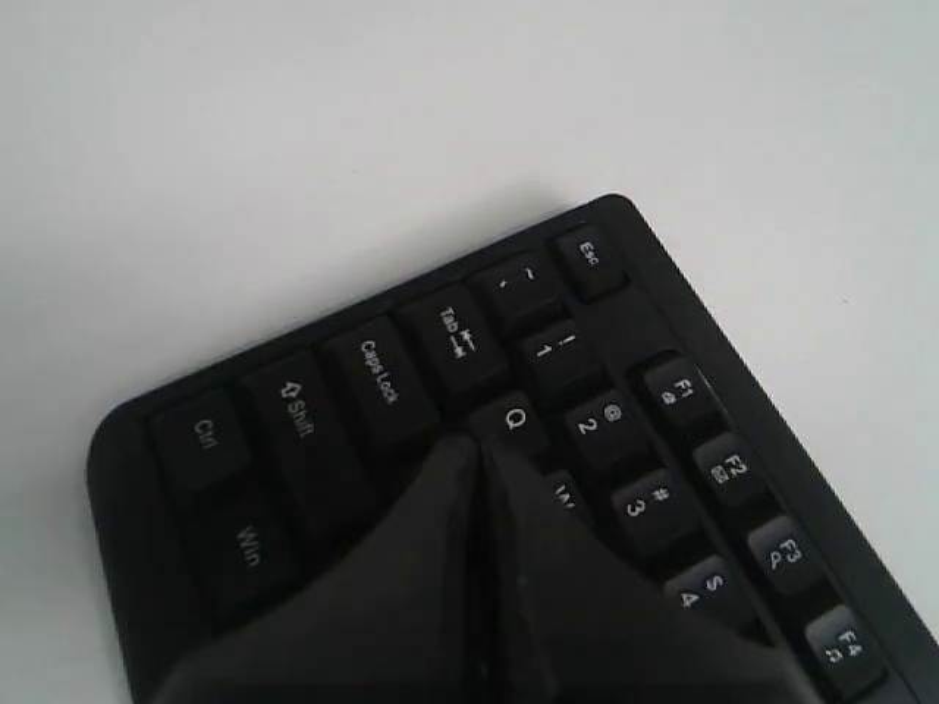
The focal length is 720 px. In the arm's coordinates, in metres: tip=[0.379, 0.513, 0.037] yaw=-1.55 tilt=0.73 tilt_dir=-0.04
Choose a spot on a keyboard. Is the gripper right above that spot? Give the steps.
Keyboard: pixel (565, 343)
Spot straight below the gripper: (459, 546)
Error right in the image ≈ 0.022 m
Error up in the image ≈ 0.043 m
Image right, in the arm's axes = (cos(yaw), sin(yaw)) = (cos(-1.55), sin(-1.55)) = (0.021, -1.000)
Image up, in the arm's axes = (-sin(yaw), cos(yaw)) = (1.000, 0.021)
Move = error right · image right + error up · image up = 0.022 · (0.021, -1.000) + 0.043 · (1.000, 0.021) = (0.043, -0.021) m
Target = tip + move = (0.379, 0.513) + (0.043, -0.021) = (0.422, 0.492) m
Length of the move = √(0.043² + (-0.021)²) = 0.048 m
Lined up (within 0.02 m)? 0.048 ≥ 0.02, so no
